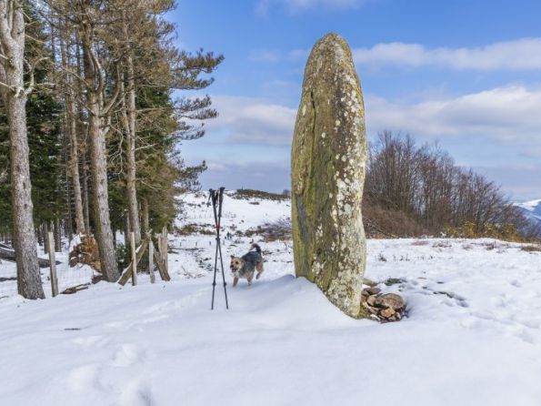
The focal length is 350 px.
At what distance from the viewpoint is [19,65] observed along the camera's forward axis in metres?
7.79

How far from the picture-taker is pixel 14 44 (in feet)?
25.6

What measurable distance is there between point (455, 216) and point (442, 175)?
4219 mm

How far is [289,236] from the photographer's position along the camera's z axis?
26.4m

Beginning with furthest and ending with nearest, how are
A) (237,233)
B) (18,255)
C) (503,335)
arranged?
(237,233) → (18,255) → (503,335)

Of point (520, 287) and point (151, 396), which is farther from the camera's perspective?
point (520, 287)

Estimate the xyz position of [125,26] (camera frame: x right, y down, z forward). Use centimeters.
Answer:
(-405, -491, 1001)

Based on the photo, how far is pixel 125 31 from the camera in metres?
10.3

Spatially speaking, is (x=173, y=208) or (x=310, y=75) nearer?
(x=310, y=75)

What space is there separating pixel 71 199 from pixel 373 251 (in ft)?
67.4

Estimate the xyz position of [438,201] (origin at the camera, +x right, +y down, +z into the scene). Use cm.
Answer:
(1585, -12, 3276)

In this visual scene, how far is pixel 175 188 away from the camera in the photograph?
807 inches

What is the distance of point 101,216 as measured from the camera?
10519mm

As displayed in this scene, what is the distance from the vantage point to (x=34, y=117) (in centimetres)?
1969

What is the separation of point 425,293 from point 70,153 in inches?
798

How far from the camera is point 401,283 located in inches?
287

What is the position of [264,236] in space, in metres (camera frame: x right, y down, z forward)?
(-0.49, 2.67, 28.42)

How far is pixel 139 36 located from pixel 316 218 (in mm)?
8147

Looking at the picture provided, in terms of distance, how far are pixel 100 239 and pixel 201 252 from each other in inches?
416

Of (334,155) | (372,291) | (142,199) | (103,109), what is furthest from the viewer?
(142,199)

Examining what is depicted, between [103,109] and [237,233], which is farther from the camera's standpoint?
[237,233]

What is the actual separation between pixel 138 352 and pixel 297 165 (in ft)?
11.2

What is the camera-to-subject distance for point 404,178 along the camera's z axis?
32715mm
